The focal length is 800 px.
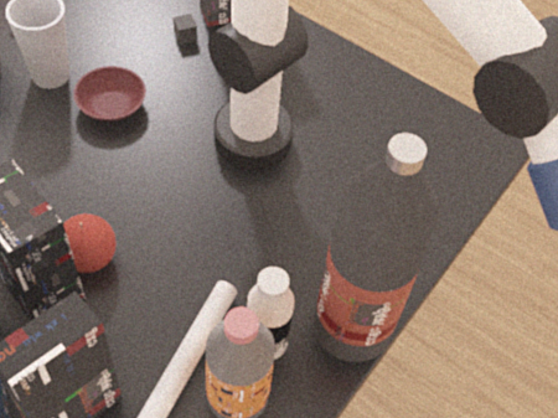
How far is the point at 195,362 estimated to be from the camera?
0.84 metres

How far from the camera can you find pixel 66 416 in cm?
76.2

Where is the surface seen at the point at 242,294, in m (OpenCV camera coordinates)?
(-0.041, 0.097, 0.906)

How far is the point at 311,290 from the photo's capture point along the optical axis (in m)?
0.91

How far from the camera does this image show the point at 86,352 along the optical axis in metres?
0.70

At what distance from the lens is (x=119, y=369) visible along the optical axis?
2.774 ft

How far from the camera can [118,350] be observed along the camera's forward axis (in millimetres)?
858

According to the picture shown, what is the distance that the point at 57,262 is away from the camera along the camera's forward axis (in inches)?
31.18

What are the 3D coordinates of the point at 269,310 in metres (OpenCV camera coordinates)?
(-0.009, 0.099, 0.779)

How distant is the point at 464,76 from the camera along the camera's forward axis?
233.3cm

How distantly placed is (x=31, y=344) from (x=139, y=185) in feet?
1.13

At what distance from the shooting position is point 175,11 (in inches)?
45.77

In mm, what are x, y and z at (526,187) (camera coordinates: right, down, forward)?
(648, -55, 2114)
